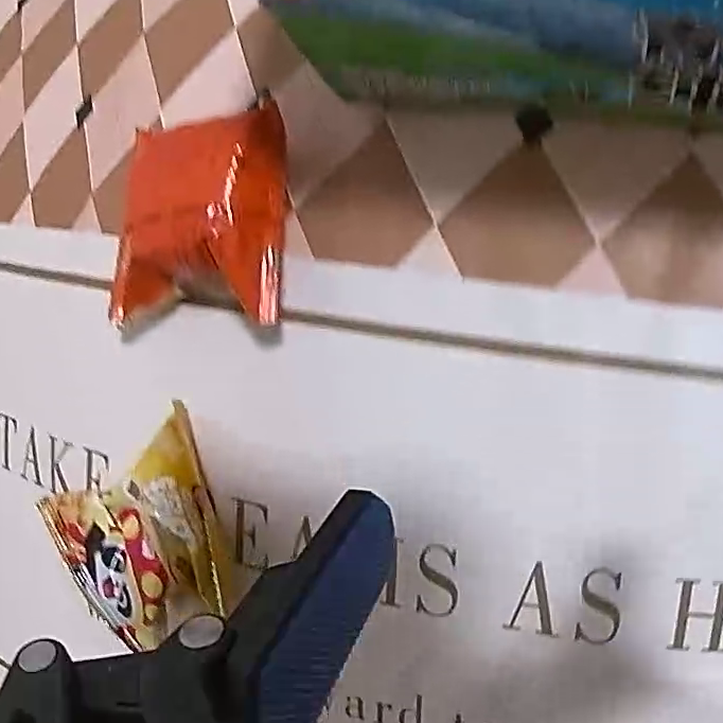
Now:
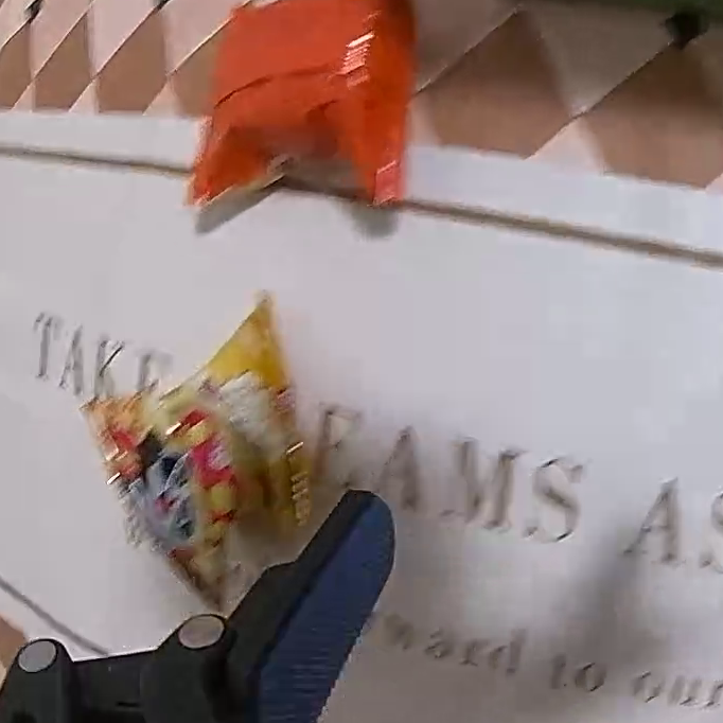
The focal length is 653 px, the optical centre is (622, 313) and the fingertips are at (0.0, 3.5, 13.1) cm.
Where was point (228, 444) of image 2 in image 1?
[155, 538]
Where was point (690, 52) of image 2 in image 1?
[540, 149]
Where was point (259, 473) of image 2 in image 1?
[182, 561]
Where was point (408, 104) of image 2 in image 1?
[284, 223]
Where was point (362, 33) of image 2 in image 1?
[230, 171]
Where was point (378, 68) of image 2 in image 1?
[247, 202]
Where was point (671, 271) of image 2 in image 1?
[531, 368]
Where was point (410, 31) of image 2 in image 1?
[282, 154]
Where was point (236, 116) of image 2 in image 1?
[136, 247]
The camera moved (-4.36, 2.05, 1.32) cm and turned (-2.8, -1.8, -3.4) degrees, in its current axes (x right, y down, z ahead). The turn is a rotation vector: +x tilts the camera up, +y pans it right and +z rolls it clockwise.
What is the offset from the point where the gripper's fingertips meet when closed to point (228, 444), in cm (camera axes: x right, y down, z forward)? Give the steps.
Same point in image 1: (155, 538)
Lens distortion: too large to triangulate
Estimated depth ≈ 19.1 cm
Right of the camera ≈ -13.5 cm
Down from the camera ≈ 4.5 cm
From the fingertips = (right, down, depth) - fingertips = (-13.5, 4.5, 19.1) - (0.0, 3.5, 13.1) = (-13.5, 1.0, 6.0) cm
Is that point where the fingertips would close? no
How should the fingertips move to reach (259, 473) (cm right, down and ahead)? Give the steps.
Same point in image 1: (182, 561)
Lens distortion: too large to triangulate
Estimated depth ≈ 19.6 cm
Right of the camera ≈ -12.6 cm
Down from the camera ≈ 5.5 cm
From the fingertips = (right, down, depth) - fingertips = (-12.6, 5.5, 19.6) - (0.0, 3.5, 13.1) = (-12.6, 2.0, 6.5) cm
Is that point where the fingertips would close? no
